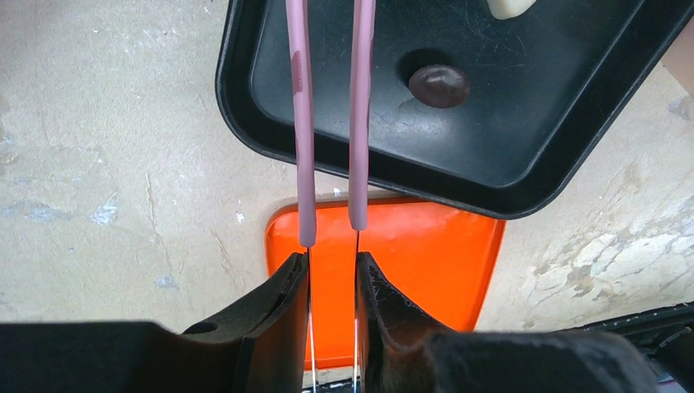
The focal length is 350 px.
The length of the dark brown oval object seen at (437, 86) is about 1.4 in.
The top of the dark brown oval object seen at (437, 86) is 0.8 in above the tabletop.
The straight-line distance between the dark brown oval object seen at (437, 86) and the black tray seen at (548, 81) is 3.5 in.
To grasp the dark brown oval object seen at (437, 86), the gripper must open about 0.9 in.
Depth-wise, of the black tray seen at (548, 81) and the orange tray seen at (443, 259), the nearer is the black tray.
